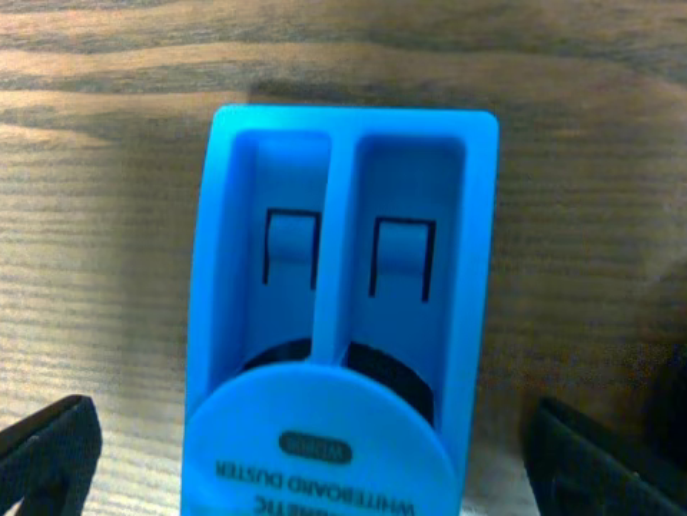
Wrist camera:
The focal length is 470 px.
how far is it point (664,442) to point (268,359)
Report lengths in cm. Just the number.

8.1

depth from camera for point (268,359)
Report lengths in cm. Just the number.

8.6

So how far is point (424,69) from point (249,254)? Report lengths in cm. Just the number.

5.3

What's the distance between point (359,377) and point (281,144)? Report lengths in cm. Just the number.

4.5

